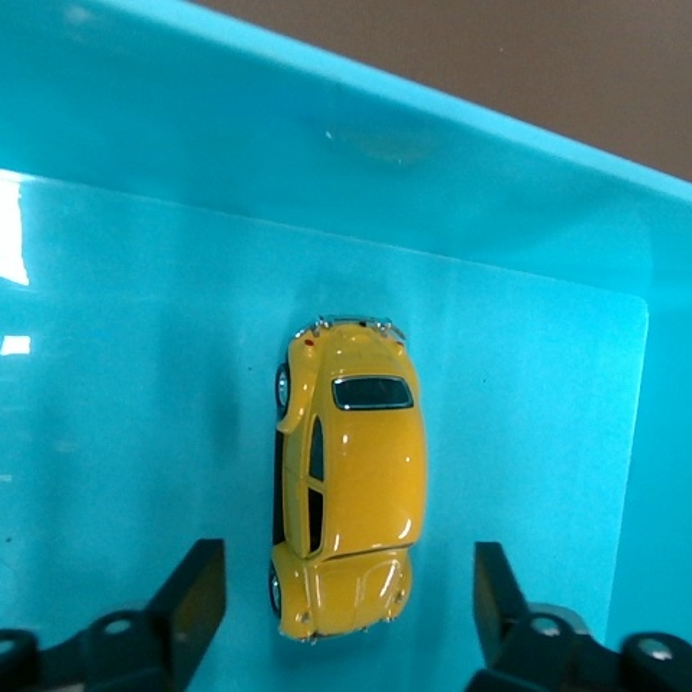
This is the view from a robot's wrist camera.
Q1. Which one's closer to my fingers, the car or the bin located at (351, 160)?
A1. The car.

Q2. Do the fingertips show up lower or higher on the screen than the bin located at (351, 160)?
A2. Lower.

